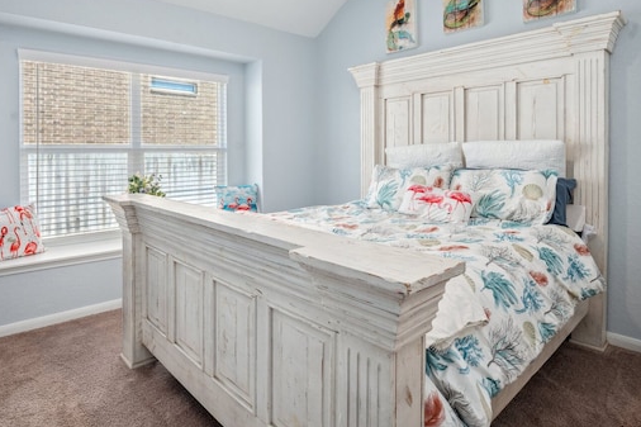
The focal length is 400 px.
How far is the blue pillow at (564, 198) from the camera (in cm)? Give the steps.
Endpoints: (567, 177), (558, 225)
True size ~ 27.7 cm
Size in pixels = sqrt((567 - 558)**2 + (225 - 177)**2) = 49 px
Depth = focal length * true size / size in pixels = 400 * 27.7 / 49 = 226.1 cm
